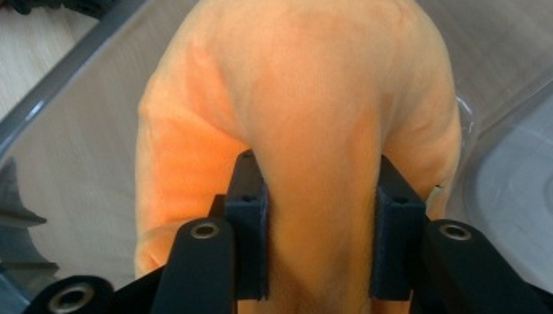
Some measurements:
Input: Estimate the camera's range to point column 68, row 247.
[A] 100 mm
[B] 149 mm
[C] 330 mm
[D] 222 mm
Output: D
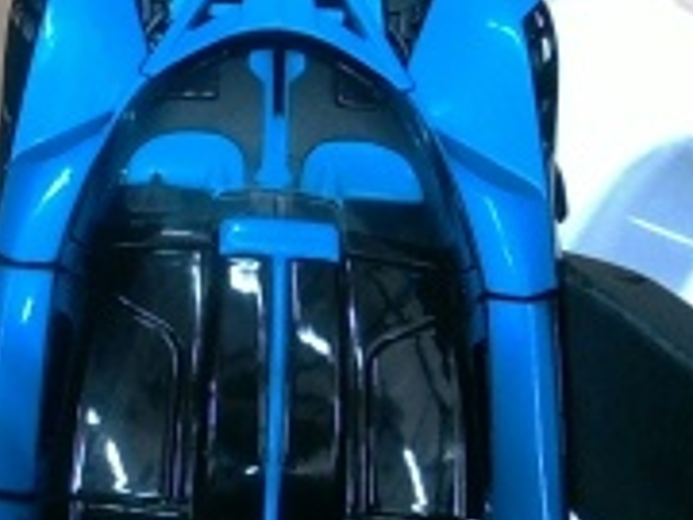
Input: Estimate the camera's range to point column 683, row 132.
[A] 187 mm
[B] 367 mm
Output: B
